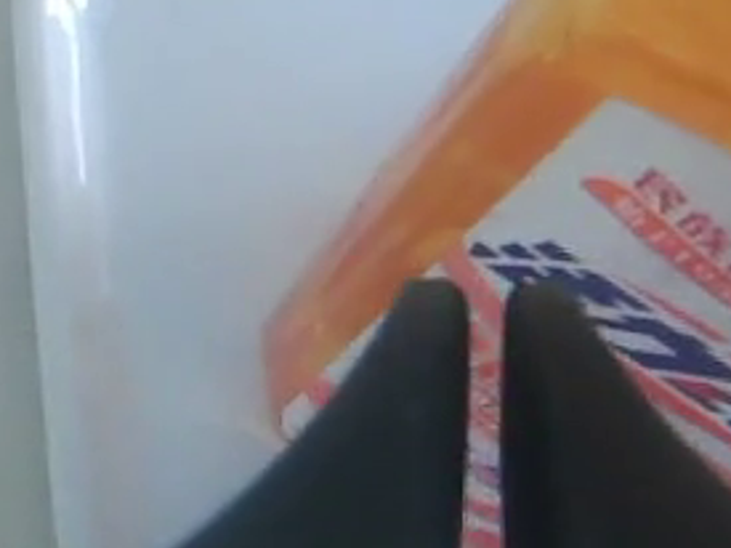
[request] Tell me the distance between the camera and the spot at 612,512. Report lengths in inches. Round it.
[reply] 3 inches
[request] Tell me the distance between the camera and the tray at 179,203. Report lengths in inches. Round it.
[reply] 13 inches
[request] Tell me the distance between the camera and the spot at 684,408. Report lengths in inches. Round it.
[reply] 7 inches
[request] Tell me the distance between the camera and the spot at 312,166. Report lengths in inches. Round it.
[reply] 13 inches
